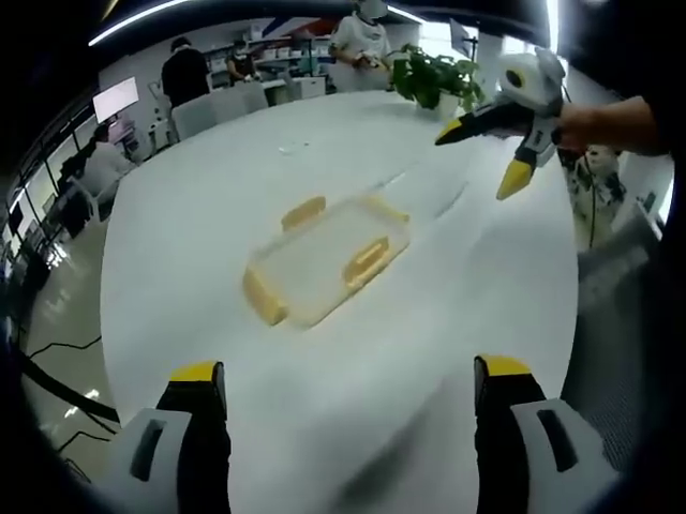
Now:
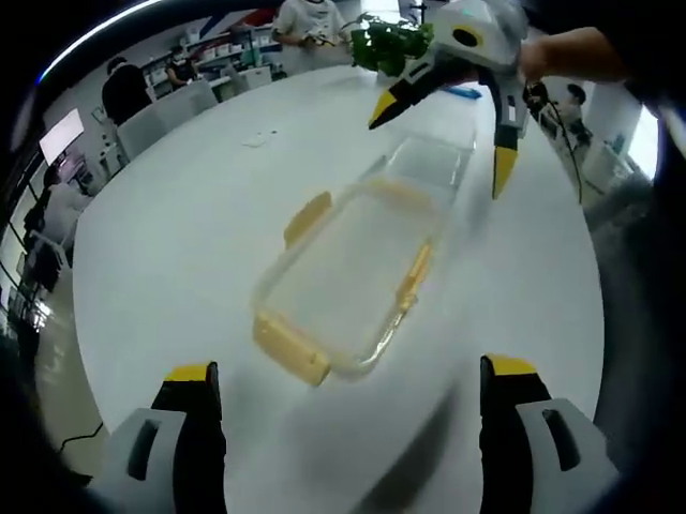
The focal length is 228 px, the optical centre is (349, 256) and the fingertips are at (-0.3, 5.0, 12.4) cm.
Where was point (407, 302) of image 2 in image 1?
[355, 283]
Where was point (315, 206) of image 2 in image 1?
[311, 205]
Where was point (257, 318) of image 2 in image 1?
[247, 271]
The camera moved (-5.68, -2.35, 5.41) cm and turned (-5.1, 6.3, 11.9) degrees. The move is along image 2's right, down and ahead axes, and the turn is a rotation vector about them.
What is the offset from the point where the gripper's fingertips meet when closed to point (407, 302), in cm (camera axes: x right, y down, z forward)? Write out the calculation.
Same point in image 1: (355, 283)
Lens distortion: small
Corrected for the turn = (355, 283) rotated by (5.1, -6.3, -11.9) degrees = (333, 264)
Shift in x = 333 − 407 = -74 px
Pixels from centre = 333 − 349 = -16 px
Depth = (focal length × move right − pixels from centre × move ahead) / shift = (228 × (-5.68) − (-16) × 5.41) / (-74) = (-1295.04 − (-86.56)) / (-74) = -1208.48 / (-74) = 16.3 cm
Right of the camera ≈ 4.3 cm
Down from the camera ≈ 3.4 cm
Offset = (right, down, depth) − fingertips = (4.3, 3.4, 16.3) − (-0.3, 5.0, 12.4) = (4.6, -1.6, 3.9) cm
Is that point where the fingertips would close? no
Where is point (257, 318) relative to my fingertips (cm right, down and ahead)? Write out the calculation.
Same point in image 1: (247, 271)
Lens distortion: small
Corrected for the turn = (247, 271) rotated by (5.1, -6.3, -11.9) degrees = (220, 276)
Shift in y = 276 − 318 = -42 px
Pixels from centre = 276 − 256 = 20 px
Depth = (focal length × move down − pixels from centre × move ahead) / shift = (228 × (-2.35) − 20 × 5.41) / (-42) = (-535.8 − 108.2) / (-42) = -644 / (-42) = 15.3 cm
Right of the camera ≈ -6.7 cm
Down from the camera ≈ 4.5 cm
Offset = (right, down, depth) − fingertips = (-6.7, 4.5, 15.3) − (-0.3, 5.0, 12.4) = (-6.4, -0.5, 2.9) cm
Is that point where the fingertips would close? no
